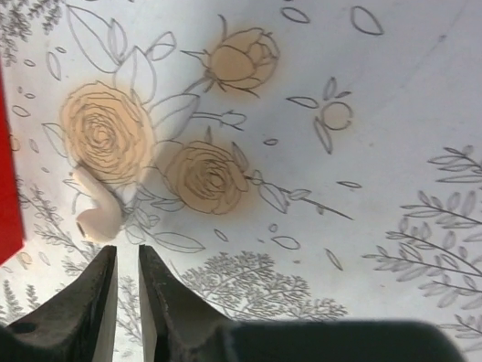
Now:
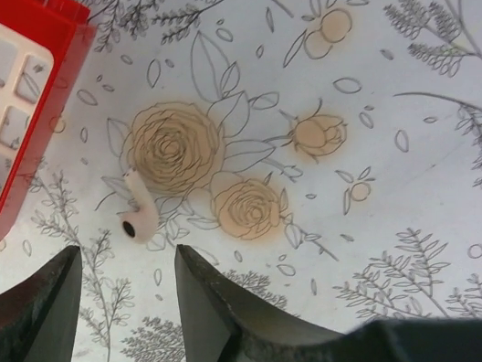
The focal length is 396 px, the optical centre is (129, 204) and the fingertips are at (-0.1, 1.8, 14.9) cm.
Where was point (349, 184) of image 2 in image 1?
[314, 110]
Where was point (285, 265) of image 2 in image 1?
[281, 237]
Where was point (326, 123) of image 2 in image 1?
[243, 43]
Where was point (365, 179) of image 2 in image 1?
[336, 96]
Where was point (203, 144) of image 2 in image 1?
[126, 120]
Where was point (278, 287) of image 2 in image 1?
[287, 266]
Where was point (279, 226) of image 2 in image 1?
[250, 189]
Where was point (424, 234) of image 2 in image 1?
out of view
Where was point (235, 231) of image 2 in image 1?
[203, 207]
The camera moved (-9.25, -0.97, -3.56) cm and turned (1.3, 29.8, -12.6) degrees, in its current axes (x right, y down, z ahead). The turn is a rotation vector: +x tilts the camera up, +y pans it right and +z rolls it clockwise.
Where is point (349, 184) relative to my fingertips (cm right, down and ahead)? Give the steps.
Same point in image 1: (314, 110)
Lens distortion: small
Without the rotation = (314, 110) rotated by (-1.3, -29.8, 12.6) degrees = (110, 145)
Disparity in x = 110 - 349 = -239 px
Pixels from centre = 110 - 129 = -19 px
Depth = (focal length × move right - pixels from centre × move ahead) / disparity = (396 × (-9.25) - (-19) × (-3.56)) / (-239) = (-3663 - 67.64) / (-239) = -3730.64 / (-239) = 15.6 cm
Right of the camera = (x - centre x) × depth / focal length = (349 - 129) × 15.6 / 396 = 8.7 cm
Down from the camera = (y - centre y) × depth / focal length = (184 - 204) × 15.6 / 396 = -0.8 cm
From the fingertips = (right, down, depth) - fingertips = (8.7, -0.8, 15.6) - (-0.1, 1.8, 14.9) = (8.8, -2.6, 0.7) cm
If I closed now, would that point be between the fingertips? no
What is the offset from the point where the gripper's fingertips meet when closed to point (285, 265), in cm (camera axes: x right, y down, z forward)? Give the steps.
Same point in image 1: (281, 237)
Lens distortion: small
Without the rotation = (281, 237) rotated by (-1.3, -29.8, 12.6) degrees = (58, 253)
Disparity in x = 58 - 285 = -227 px
Pixels from centre = 58 - 129 = -71 px
Depth = (focal length × move right - pixels from centre × move ahead) / disparity = (396 × (-9.25) - (-71) × (-3.56)) / (-227) = (-3663 - 252.76) / (-227) = -3915.76 / (-227) = 17.3 cm
Right of the camera = (x - centre x) × depth / focal length = (285 - 129) × 17.3 / 396 = 6.8 cm
Down from the camera = (y - centre y) × depth / focal length = (265 - 204) × 17.3 / 396 = 2.7 cm
From the fingertips = (right, down, depth) - fingertips = (6.8, 2.7, 17.3) - (-0.1, 1.8, 14.9) = (6.9, 0.9, 2.4) cm
If I closed now, would that point be between the fingertips? no
